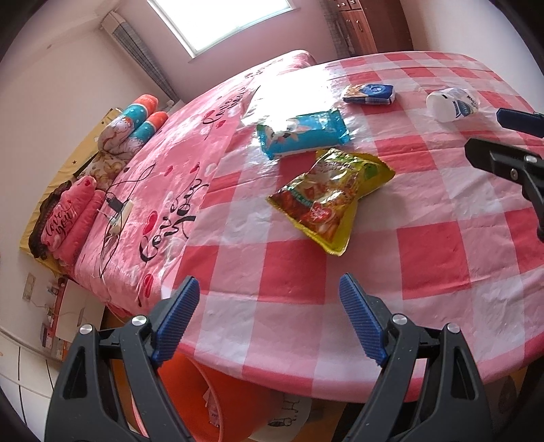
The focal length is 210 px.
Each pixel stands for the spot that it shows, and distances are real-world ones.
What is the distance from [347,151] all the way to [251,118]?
0.734 feet

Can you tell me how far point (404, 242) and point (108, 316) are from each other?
1.907m

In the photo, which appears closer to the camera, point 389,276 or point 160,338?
point 160,338

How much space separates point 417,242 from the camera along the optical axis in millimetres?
125

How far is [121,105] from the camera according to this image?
1836 mm

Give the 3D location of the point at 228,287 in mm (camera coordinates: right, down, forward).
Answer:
(-38, 61, 185)

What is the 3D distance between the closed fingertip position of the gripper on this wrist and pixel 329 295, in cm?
4.9

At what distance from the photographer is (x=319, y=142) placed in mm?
212

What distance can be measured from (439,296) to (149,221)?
70.0cm

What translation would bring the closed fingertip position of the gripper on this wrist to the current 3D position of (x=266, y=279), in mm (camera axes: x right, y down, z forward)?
(-2, 14, 41)

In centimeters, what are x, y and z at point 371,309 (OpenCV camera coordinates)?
(4.5, 3.8, 7.7)

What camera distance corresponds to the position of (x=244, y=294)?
173mm

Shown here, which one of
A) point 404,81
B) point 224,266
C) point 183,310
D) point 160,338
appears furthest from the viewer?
point 404,81

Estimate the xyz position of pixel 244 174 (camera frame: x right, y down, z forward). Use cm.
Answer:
(-3.1, -6.1, 26.3)

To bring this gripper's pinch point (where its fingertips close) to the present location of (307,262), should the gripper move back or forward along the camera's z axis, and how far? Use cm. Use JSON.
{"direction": "forward", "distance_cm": 3.2}

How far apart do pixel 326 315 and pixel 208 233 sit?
16.1 cm

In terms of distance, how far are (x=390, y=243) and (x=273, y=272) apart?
0.098 m

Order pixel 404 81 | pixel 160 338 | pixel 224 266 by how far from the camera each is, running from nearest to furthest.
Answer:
pixel 160 338
pixel 224 266
pixel 404 81

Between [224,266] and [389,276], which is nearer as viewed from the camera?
[389,276]

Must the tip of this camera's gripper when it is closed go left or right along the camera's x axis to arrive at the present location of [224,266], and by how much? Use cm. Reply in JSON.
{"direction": "left", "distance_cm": 4.4}

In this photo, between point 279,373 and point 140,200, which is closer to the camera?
point 279,373

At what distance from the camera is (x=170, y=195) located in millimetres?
596

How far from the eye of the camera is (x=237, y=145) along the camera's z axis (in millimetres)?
319

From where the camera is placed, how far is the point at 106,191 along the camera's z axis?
52.72 inches

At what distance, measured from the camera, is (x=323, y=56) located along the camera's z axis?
1.839 meters

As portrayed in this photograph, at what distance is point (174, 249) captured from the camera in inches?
16.05

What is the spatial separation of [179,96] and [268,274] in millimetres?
3203
